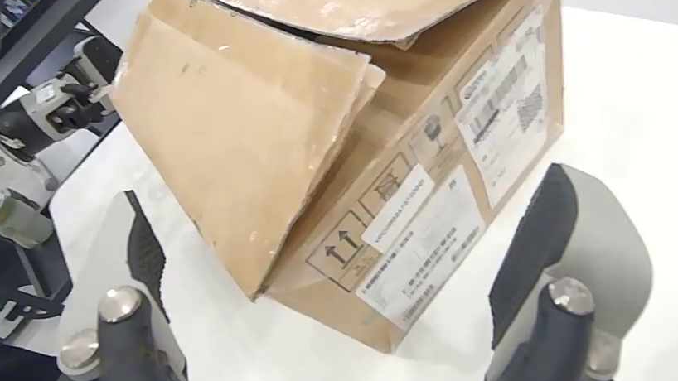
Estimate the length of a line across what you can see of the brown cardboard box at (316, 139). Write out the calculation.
Actual size: about 32.0 cm
Endpoints: (130, 129), (541, 152)
Apparent size = sqrt((541 - 130)^2 + (152 - 129)^2) = 412 px
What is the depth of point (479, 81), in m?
0.218
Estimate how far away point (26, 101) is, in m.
0.395
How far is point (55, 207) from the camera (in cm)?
63.9
